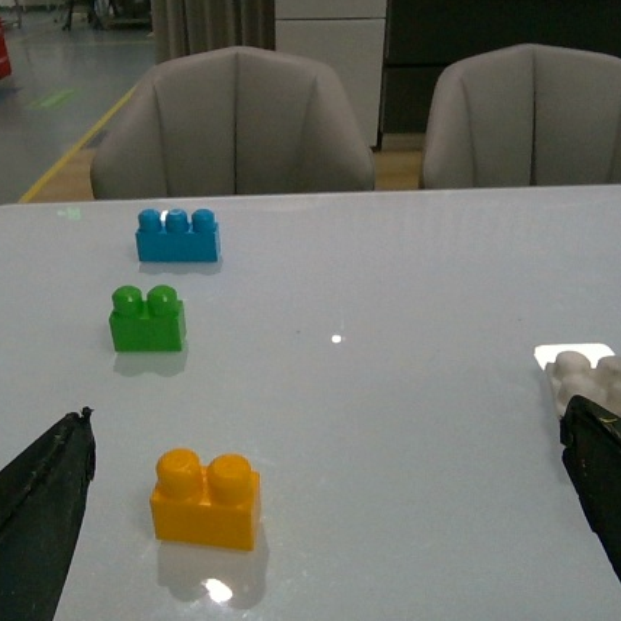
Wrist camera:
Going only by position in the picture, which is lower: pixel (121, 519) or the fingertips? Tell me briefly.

In the picture, pixel (121, 519) appears lower than the fingertips.

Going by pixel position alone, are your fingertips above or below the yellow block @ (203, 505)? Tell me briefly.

The fingertips appear above the yellow block @ (203, 505) in the shot.

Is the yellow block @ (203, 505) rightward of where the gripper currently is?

No.

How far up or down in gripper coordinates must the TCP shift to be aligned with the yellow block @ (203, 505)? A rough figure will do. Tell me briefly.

You'd move 9 inches down.

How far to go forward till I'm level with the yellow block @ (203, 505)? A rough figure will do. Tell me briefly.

Around 6 inches forward.

